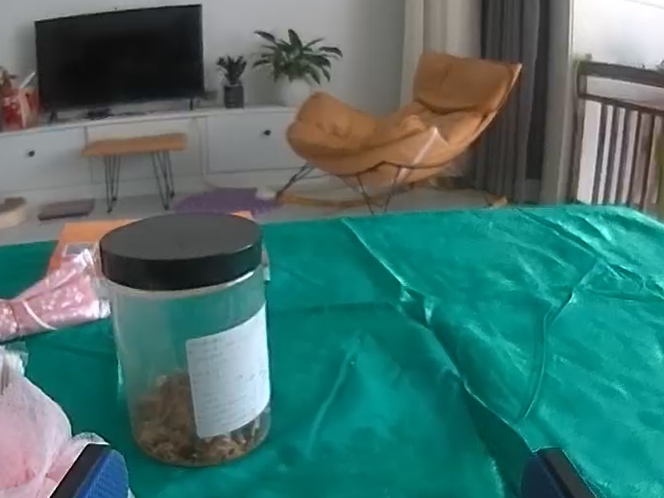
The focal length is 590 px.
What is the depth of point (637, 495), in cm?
26.5
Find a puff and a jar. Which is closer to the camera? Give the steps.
Puff: at (1, 461), depth ≈ 19.2 cm
Jar: at (188, 341), depth ≈ 27.5 cm
Depths: 19.2 < 27.5
Closer to the camera: puff
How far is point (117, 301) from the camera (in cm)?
27.6
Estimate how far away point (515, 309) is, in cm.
47.2
